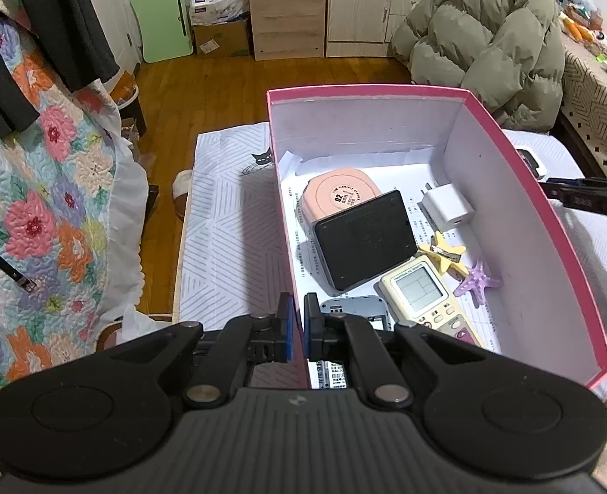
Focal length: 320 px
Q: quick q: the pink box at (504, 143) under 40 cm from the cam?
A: yep
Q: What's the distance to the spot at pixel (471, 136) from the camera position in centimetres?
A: 27.5 cm
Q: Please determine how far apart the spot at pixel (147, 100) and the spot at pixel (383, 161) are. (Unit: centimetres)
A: 178.1 cm
